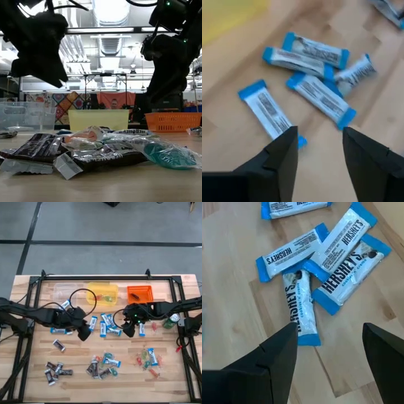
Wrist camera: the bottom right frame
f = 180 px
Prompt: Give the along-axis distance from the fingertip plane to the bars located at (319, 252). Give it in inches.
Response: The bars located at (319, 252): 4.1 inches.

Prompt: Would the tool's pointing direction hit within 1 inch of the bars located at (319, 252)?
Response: No

